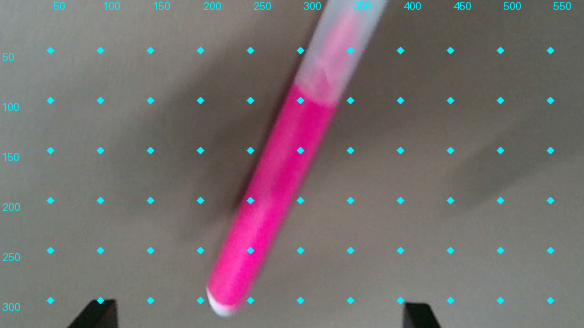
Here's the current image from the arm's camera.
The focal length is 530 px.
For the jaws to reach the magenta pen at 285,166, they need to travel 0.6 cm to the right, 4.5 cm up and 1.7 cm forward.
